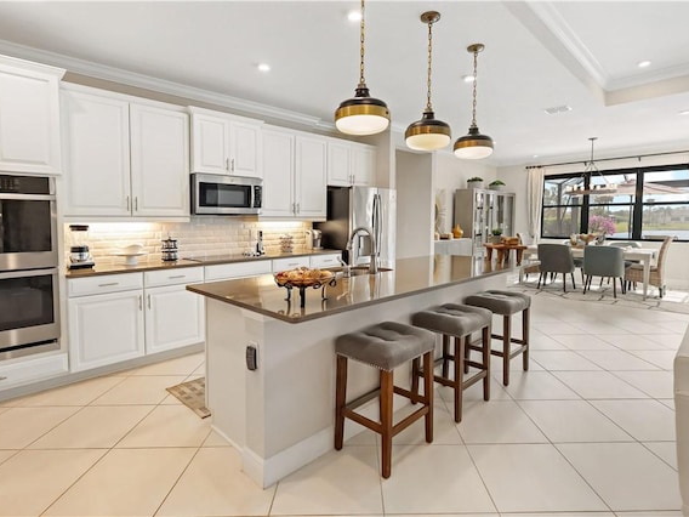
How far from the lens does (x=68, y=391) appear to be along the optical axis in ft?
10.0

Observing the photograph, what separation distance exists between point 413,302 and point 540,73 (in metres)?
2.63

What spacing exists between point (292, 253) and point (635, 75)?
14.3ft

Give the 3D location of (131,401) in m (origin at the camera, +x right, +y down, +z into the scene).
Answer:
(-1.51, 1.02, 2.88)

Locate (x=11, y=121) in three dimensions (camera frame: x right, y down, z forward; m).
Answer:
(-2.29, -0.94, 2.83)

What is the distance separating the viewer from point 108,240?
12.4 ft

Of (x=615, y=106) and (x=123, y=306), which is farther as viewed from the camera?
(x=615, y=106)

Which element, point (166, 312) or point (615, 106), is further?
point (615, 106)

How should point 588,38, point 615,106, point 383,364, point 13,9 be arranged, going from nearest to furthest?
point 383,364
point 13,9
point 588,38
point 615,106

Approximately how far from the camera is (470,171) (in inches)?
355

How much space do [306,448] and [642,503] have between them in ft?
5.33

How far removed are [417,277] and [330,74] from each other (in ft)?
7.52

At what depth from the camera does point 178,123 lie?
392 cm

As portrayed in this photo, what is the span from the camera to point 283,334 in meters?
1.99

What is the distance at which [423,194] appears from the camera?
254 inches

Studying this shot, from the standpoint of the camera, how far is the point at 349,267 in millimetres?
2874

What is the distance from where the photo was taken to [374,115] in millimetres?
2266

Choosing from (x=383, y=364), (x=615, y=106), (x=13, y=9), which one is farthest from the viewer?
(x=615, y=106)

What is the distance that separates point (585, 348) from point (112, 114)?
4967mm

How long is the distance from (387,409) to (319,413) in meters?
0.43

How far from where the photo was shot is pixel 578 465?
6.77ft

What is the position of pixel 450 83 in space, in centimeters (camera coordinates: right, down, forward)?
(108, -177, 396)
